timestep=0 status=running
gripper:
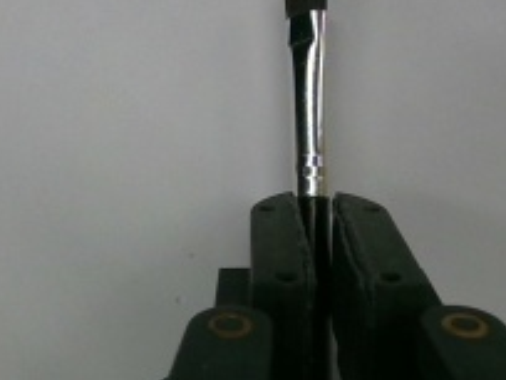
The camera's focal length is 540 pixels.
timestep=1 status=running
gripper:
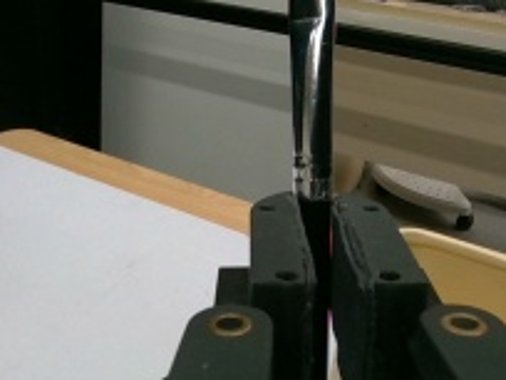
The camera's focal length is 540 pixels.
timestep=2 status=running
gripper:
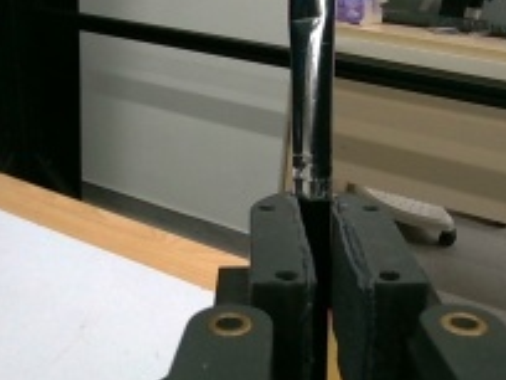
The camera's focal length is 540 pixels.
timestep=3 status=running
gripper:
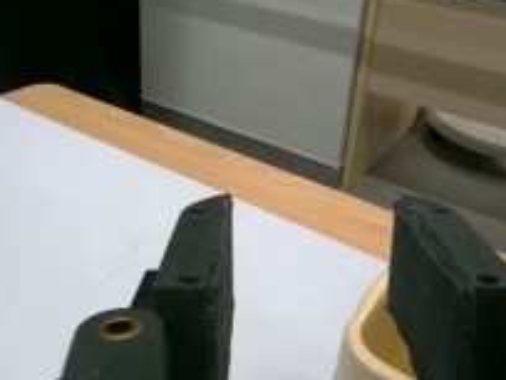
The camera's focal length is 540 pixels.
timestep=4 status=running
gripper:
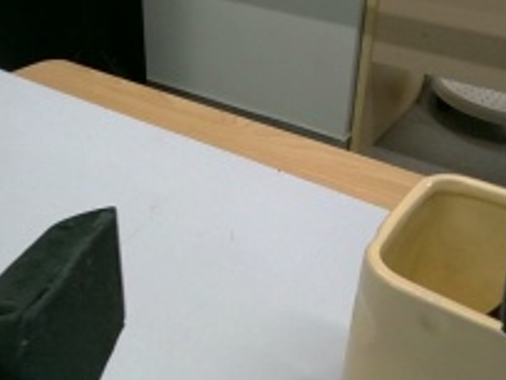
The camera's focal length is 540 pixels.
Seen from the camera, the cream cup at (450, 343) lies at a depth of 7 inches.
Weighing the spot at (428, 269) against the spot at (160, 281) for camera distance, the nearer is the spot at (428, 269).
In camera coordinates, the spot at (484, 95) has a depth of 71 inches.
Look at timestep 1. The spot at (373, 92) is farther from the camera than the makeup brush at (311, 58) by 53 inches.
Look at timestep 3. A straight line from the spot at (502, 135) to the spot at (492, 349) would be 75 inches long.
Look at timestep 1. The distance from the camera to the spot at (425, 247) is 11 inches.
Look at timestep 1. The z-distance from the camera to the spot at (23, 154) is 23 inches.
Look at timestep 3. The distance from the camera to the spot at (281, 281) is 14 inches.
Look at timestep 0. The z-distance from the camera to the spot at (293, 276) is 3 inches.
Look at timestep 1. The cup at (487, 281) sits 10 inches from the camera.
